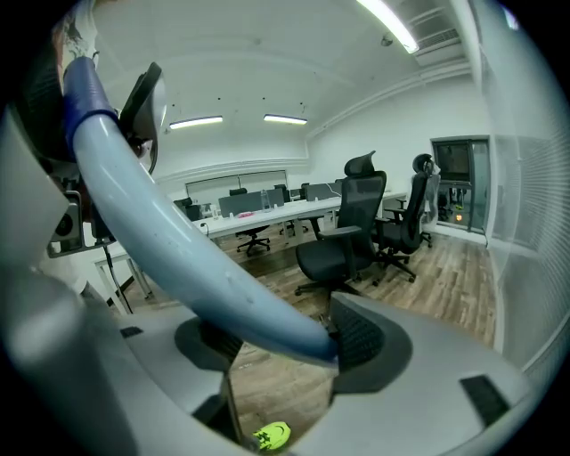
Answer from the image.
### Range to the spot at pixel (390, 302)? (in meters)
0.916m

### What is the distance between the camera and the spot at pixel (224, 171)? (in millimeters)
3824mm

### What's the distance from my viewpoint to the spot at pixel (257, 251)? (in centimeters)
243.8cm

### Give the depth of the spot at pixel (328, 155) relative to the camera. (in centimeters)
389.7cm

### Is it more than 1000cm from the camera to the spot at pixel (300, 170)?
no

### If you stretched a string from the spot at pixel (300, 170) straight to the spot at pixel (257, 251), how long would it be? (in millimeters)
3870mm

